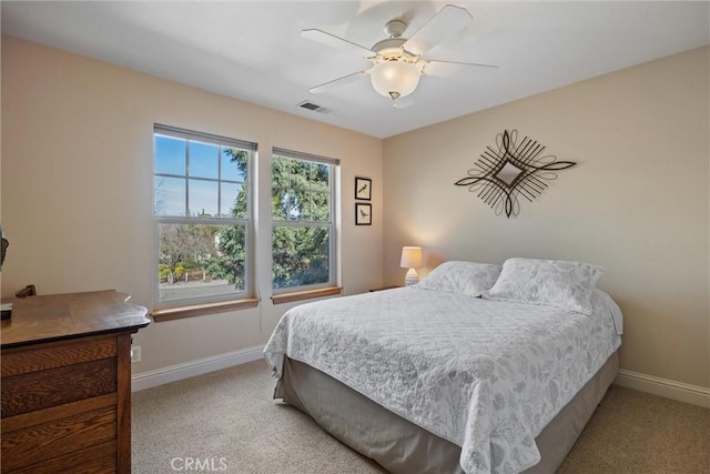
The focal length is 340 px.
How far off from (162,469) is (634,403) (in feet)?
10.0

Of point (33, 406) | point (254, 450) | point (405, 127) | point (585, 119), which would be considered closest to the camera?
point (33, 406)

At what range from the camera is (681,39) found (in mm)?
2285

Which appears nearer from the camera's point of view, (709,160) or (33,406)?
(33,406)

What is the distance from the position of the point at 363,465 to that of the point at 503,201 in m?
2.66

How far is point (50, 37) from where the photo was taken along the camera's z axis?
2223 millimetres

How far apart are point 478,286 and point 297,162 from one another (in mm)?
2306

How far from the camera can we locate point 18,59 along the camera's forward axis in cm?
223

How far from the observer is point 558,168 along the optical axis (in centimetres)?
304

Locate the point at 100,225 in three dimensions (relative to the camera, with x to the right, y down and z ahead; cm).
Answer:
(-189, -8, 254)

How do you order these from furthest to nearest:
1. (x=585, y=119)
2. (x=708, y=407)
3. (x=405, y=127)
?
(x=405, y=127) > (x=585, y=119) > (x=708, y=407)

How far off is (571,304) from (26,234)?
12.1ft

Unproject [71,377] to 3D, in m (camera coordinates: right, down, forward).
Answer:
(-0.97, 0.48, 1.17)

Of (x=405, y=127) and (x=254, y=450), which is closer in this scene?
(x=254, y=450)

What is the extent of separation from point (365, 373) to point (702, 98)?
298 centimetres

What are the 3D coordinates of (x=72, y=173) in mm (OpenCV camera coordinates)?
(-2014, -451, 2432)

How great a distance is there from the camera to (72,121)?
7.98 feet

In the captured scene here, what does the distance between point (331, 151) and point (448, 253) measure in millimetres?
1803

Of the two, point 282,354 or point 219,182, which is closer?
point 282,354

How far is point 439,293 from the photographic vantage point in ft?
9.86

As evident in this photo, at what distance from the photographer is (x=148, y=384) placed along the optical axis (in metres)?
2.69

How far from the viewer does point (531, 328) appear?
6.22ft

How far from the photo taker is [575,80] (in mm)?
2883
